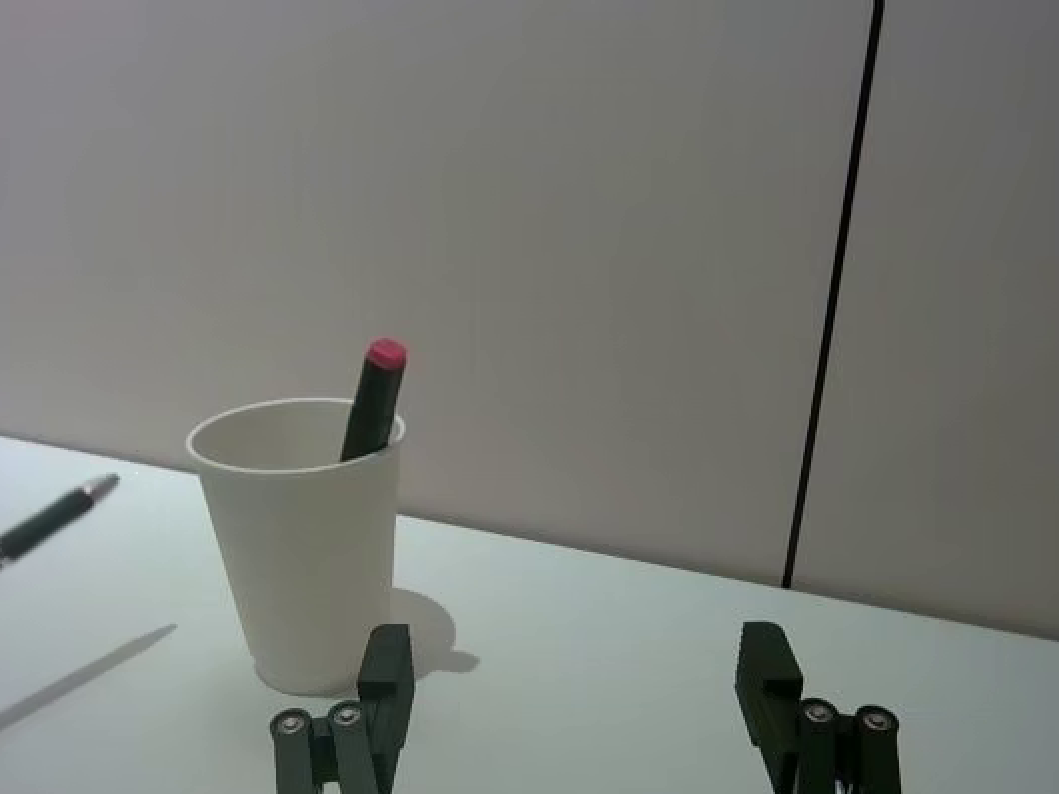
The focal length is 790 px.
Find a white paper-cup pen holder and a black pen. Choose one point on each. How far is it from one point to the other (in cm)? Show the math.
White paper-cup pen holder: at (307, 535), depth ≈ 29.8 cm
Black pen: at (7, 543), depth ≈ 31.0 cm
Difference across the image ≈ 12.3 cm
Depth difference = 31.0 - 29.8 = 1.2 cm
Straight-line distance = √(difference across the image² + depth difference²) = √(12.3² + 1.2²) = 12.4 cm
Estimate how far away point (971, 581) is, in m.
0.40
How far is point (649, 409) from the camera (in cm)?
42.7
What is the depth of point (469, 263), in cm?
43.1
